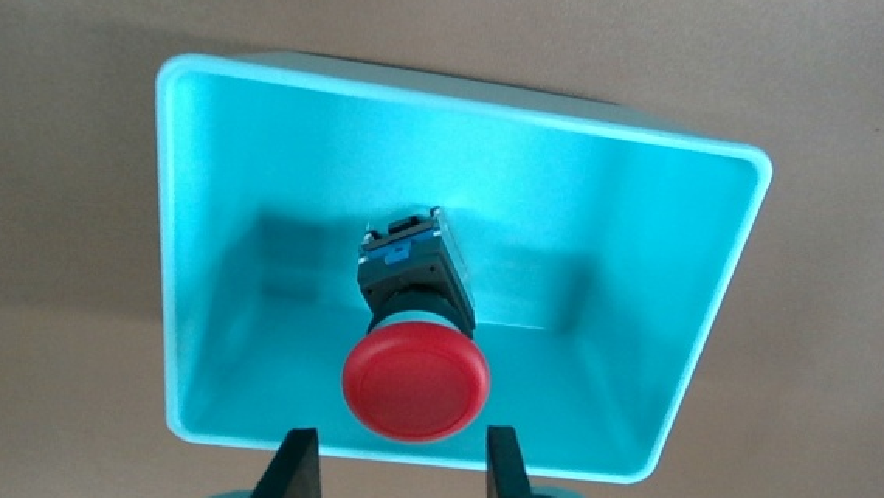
1. How far do you have to raise or lower the gripper, in its own frame, to point straight at the red button located at (x=416, y=380)? Answer in a sentence.
Nudge it 2.5 centimeters up.
2. How far left/right must the TCP travel to sit in line with the red button located at (x=416, y=380)? Tell me briefly.
About 0.4 centimeters to the right.
